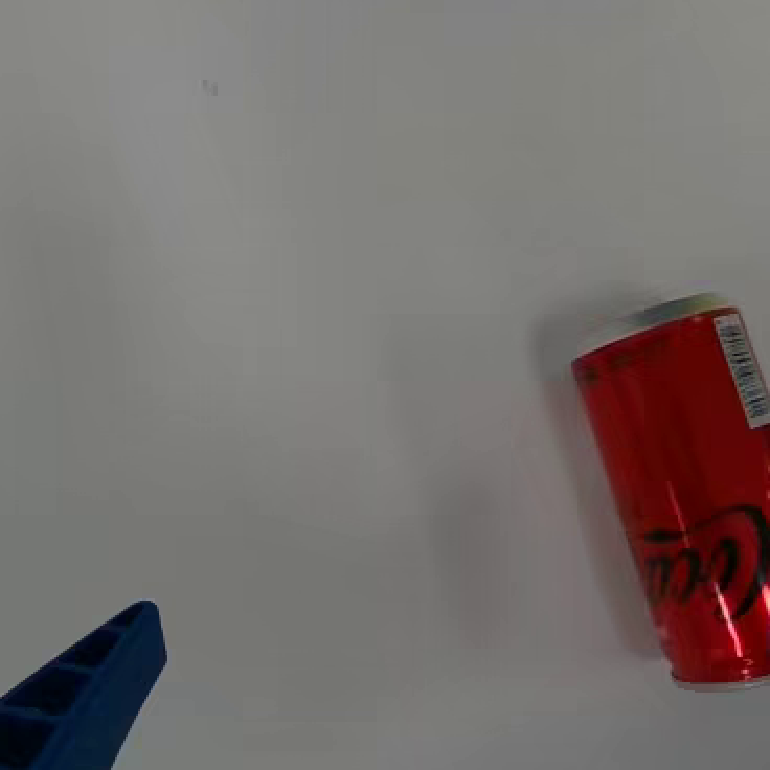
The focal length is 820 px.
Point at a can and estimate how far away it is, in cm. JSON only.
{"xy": [697, 467], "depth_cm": 22.4}
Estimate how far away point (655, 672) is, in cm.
25.9
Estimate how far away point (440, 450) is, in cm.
26.4
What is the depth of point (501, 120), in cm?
28.8
